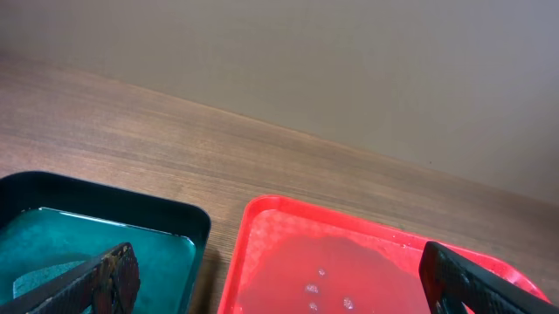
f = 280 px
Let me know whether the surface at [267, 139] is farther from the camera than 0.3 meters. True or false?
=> true
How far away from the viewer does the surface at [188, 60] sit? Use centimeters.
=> The estimated depth of the surface at [188, 60] from the camera is 55.1 centimeters.
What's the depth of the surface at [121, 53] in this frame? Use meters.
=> From the lens, the surface at [121, 53] is about 0.548 meters away.
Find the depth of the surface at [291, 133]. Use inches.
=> Along the camera's viewing axis, the surface at [291, 133] is 24.0 inches out.
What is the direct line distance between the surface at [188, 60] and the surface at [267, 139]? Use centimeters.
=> The distance from the surface at [188, 60] to the surface at [267, 139] is 21.9 centimeters.
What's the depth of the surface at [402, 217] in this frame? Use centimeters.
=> The surface at [402, 217] is at a depth of 45.9 centimeters.
